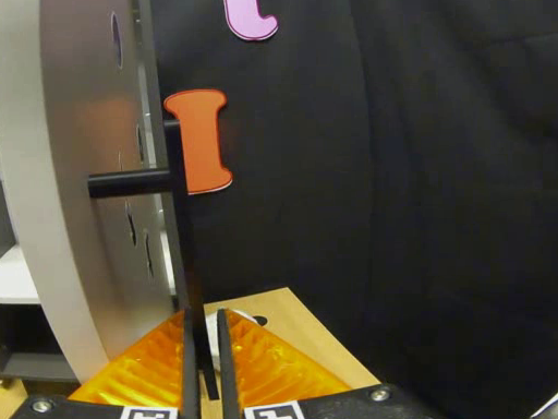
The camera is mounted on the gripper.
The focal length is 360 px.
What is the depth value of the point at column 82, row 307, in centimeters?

10.6

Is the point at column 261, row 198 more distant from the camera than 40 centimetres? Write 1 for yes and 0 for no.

1

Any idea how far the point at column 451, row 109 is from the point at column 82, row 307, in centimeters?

97.9

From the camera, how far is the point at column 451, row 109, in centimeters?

84.8

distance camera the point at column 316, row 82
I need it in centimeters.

92.1

